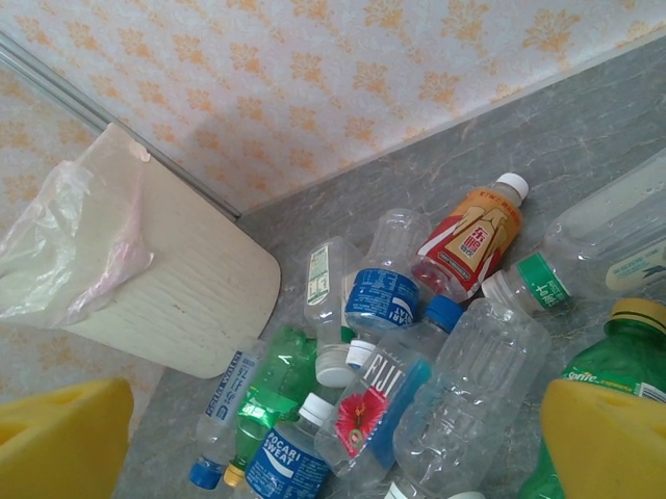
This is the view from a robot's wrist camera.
Suppose the blue cap located at column 442, row 311 got nudged directly away from the green bottle located at column 625, row 363. Would it move to the right or left in the image?
[A] left
[B] right
A
Which direction should the green bottle located at column 625, row 363 be pushed, away from the camera or toward the camera, so it ends up the same distance from the lens as the blue cap located at column 442, row 311?
[A] away from the camera
[B] toward the camera
A
Is a leftward move in the image the correct choice for getting from the blue cap located at column 442, row 311 to the green bottle located at column 625, row 363?
[A] yes
[B] no
B
